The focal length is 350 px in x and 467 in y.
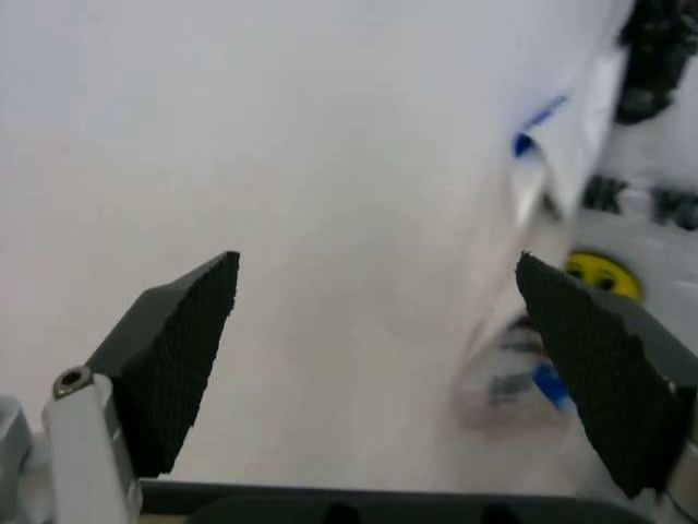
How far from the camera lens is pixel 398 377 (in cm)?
49.7

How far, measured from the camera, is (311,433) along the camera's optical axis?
0.52 m

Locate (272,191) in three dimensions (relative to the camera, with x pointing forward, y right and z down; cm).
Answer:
(42.1, -8.9, -6.3)

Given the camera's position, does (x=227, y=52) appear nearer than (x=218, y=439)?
Yes

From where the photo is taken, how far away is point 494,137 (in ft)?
1.33

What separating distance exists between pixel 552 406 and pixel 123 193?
1.953ft

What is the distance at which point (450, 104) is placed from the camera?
39.4cm

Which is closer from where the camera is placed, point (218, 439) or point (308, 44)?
point (308, 44)

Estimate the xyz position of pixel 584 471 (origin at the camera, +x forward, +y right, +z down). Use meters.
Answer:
(0.560, 0.377, 0.249)

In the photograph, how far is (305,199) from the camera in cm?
42.3

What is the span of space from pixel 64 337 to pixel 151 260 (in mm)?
159

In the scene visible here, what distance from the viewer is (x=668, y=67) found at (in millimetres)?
364

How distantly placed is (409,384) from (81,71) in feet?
1.60

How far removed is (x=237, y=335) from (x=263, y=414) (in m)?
0.10

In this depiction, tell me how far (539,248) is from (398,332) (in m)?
0.19

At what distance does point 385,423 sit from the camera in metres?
0.52

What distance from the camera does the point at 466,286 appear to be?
45.8 cm

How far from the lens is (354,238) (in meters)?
0.44

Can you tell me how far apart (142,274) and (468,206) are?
413 millimetres

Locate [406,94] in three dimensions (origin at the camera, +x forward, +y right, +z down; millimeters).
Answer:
(391, 65, -139)
